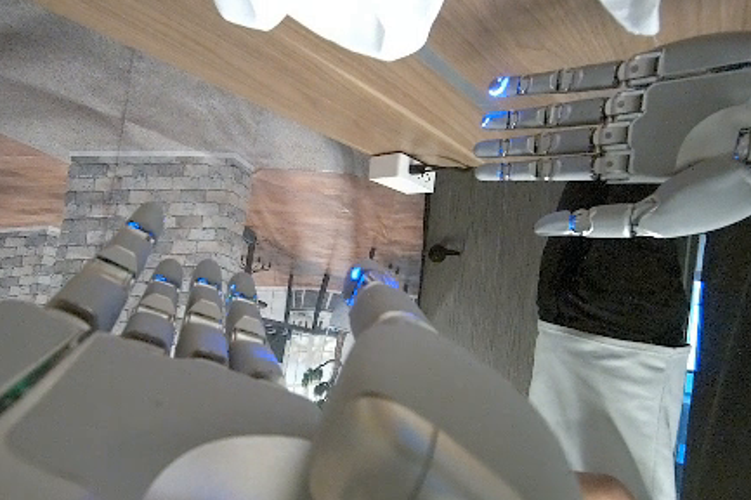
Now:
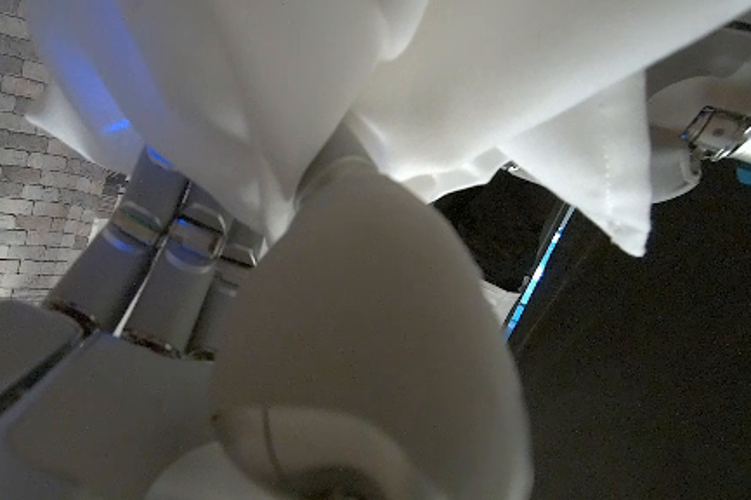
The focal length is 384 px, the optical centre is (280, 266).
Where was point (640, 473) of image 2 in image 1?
out of view
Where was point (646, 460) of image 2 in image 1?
out of view
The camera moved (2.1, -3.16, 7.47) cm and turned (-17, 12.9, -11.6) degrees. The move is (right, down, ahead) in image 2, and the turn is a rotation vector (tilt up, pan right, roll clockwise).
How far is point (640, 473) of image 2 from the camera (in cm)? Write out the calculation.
Same point in image 1: out of view, so can't triangulate
Estimated depth ~ 130.7 cm
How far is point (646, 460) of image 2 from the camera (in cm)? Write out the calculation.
Same point in image 1: out of view, so can't triangulate
Estimated depth ~ 130.6 cm
